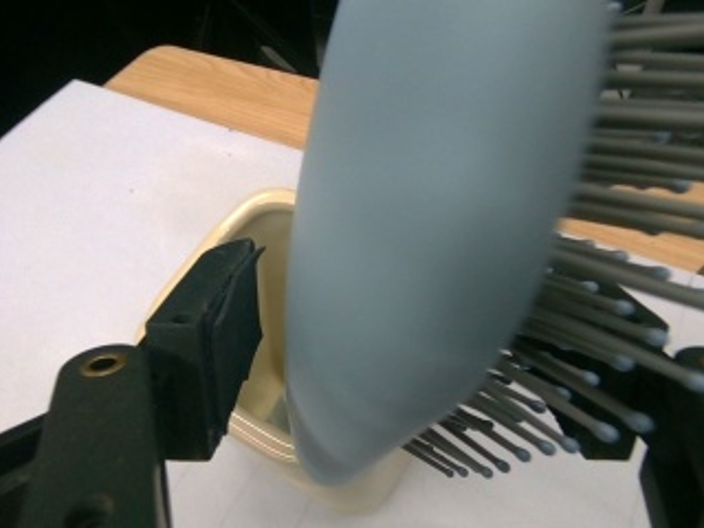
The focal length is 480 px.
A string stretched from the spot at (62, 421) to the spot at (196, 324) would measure 0.023 metres.
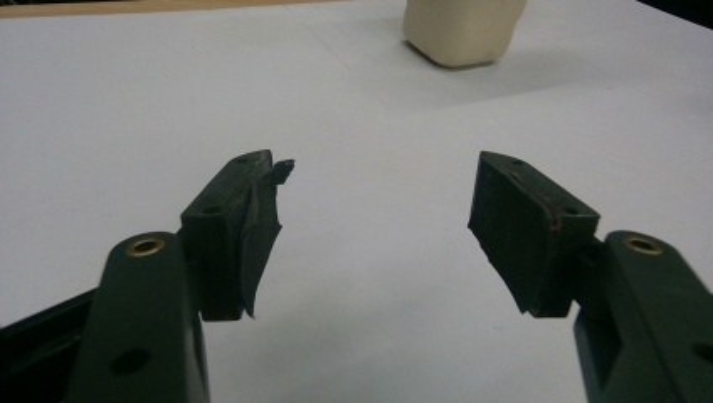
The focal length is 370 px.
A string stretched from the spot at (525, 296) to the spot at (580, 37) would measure 0.449 metres.
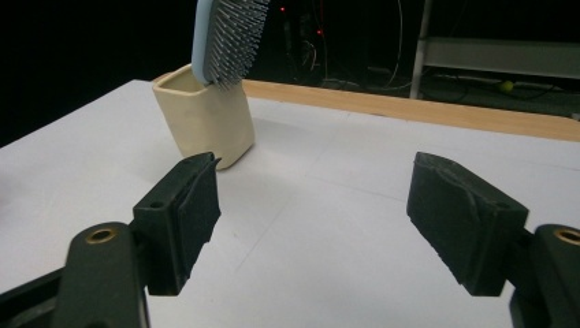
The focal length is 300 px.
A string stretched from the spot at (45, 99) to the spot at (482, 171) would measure 1.340 metres.
